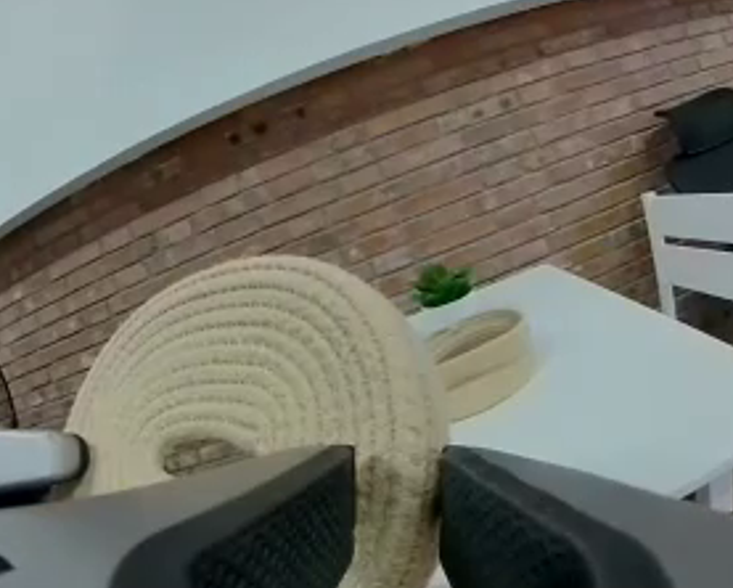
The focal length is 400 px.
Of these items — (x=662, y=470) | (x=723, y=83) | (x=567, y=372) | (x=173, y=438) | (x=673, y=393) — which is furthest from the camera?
(x=723, y=83)

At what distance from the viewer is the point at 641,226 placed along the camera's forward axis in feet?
3.436

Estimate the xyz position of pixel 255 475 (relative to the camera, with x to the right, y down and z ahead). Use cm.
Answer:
(-2.6, 4.3, 9.0)

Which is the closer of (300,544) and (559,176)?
(300,544)

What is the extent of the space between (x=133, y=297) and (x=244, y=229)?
1.401 feet

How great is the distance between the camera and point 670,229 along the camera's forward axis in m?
0.821

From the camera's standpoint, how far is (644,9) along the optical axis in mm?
909

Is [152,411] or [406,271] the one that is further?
[406,271]

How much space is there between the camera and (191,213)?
109.5cm

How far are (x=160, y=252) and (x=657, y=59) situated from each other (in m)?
1.648

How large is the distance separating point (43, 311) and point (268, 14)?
118.8 centimetres

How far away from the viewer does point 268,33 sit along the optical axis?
2.804 ft

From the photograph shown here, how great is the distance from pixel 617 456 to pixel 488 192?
0.835 m

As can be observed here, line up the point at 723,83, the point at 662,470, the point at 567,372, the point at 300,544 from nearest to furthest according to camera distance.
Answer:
the point at 300,544
the point at 662,470
the point at 567,372
the point at 723,83

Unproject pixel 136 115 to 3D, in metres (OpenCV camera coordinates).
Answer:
(-0.601, -0.448, 0.902)

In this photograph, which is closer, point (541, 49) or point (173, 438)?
point (173, 438)

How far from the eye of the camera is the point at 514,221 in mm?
1062

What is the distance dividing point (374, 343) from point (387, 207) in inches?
38.36

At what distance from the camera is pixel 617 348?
52.0 cm

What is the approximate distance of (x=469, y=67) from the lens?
0.983 meters

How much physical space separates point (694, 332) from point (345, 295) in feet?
1.838

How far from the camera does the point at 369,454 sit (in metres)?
0.118

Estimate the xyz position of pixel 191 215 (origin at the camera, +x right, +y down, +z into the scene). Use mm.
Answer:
(-505, -218, 1096)
